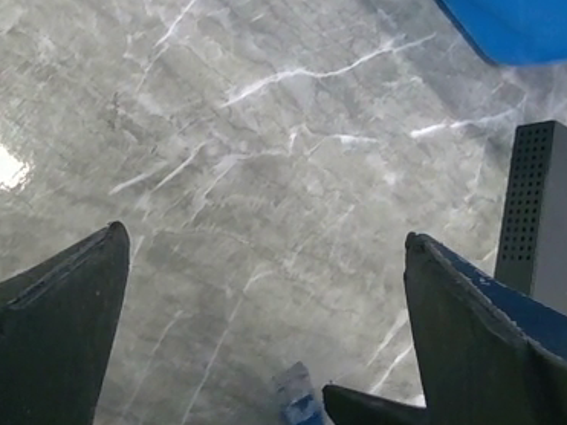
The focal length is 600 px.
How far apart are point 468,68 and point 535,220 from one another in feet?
0.287

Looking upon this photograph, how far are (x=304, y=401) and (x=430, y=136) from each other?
143mm

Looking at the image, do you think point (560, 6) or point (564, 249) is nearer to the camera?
point (560, 6)

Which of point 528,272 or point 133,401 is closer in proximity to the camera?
point 133,401

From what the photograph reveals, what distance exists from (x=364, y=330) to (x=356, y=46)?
0.429 feet

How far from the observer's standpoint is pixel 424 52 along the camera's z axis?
0.298m

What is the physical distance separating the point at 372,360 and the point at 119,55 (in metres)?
0.170

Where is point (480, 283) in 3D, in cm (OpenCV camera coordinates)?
(3.6, 1.3, 10.9)

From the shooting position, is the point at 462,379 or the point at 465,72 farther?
the point at 465,72

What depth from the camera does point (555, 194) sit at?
0.311 metres

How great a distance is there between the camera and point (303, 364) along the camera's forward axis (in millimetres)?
256

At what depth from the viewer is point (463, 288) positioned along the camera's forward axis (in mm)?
105

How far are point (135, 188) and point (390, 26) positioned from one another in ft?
0.494

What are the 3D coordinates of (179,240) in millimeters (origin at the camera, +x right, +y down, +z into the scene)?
(-39, 10, 228)

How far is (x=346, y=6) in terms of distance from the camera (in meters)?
0.273

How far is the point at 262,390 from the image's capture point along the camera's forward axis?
0.245 meters

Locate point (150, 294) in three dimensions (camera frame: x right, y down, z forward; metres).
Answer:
(-0.049, 0.030, 0.222)

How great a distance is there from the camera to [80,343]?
12.0cm

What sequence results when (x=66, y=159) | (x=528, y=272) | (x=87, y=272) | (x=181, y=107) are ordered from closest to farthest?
(x=87, y=272) → (x=66, y=159) → (x=181, y=107) → (x=528, y=272)

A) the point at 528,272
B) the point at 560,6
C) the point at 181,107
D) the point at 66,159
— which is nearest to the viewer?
the point at 66,159

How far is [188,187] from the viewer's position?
231 millimetres

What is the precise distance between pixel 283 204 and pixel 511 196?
0.143m

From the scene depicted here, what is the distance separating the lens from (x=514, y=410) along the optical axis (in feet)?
0.258
